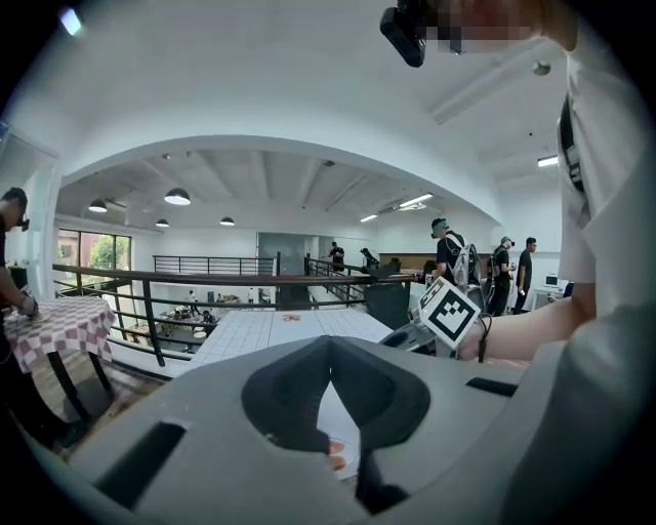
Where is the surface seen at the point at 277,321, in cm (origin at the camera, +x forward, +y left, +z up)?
(92.1, 32.2, -38.9)

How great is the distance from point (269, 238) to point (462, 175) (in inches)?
256.45

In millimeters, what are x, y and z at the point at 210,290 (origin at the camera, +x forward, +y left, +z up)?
(5895, 5245, -1355)

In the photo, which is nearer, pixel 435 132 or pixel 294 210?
pixel 435 132

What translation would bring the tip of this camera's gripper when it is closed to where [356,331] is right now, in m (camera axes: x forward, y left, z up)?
(0.739, -0.158, -0.364)

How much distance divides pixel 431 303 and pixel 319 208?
22.367 feet

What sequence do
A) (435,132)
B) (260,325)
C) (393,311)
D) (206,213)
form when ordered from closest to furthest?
(260,325)
(393,311)
(435,132)
(206,213)

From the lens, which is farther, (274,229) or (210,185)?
(274,229)

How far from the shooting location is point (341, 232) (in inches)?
275.90

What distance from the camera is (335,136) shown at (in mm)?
1244

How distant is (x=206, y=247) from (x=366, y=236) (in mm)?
7243

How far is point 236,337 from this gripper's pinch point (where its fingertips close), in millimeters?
803

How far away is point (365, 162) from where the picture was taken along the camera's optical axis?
4.785 ft

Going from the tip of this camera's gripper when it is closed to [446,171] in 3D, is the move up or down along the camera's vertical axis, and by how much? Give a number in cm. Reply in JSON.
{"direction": "up", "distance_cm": 139.8}

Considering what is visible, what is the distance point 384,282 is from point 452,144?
285.4 centimetres

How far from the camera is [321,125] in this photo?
3.908ft

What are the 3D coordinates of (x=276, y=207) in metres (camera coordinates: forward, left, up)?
(5.991, 2.115, 2.179)

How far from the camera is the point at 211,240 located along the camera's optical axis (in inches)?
211.29

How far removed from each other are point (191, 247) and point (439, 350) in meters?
7.55

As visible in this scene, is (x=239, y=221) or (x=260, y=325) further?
(x=239, y=221)

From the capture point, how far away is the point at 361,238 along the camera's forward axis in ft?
24.33

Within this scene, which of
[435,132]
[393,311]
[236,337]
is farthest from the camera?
[435,132]

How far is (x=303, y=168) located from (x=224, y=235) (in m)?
4.15

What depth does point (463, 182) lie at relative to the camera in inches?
78.12

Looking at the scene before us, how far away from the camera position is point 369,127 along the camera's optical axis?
135.3 cm

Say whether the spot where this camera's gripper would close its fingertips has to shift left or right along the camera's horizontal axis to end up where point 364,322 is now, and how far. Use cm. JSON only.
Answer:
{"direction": "right", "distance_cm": 23.8}

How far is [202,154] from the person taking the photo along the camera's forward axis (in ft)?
8.39
